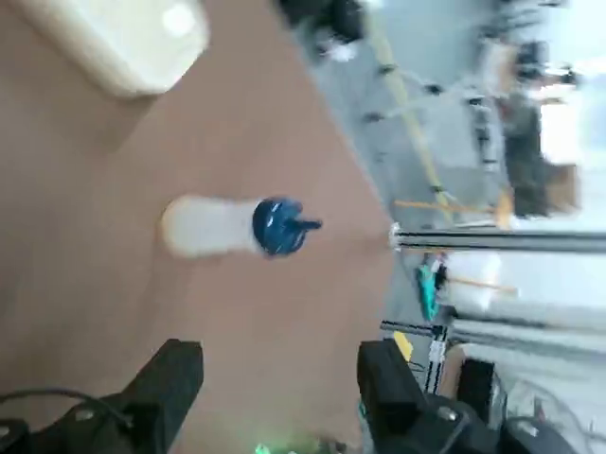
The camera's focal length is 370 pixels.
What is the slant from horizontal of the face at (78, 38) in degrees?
Around 82 deg
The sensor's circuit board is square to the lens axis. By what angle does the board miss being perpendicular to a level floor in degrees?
Around 37 deg
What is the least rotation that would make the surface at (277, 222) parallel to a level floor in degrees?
Around 16 deg
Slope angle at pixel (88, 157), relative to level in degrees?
Around 0 deg
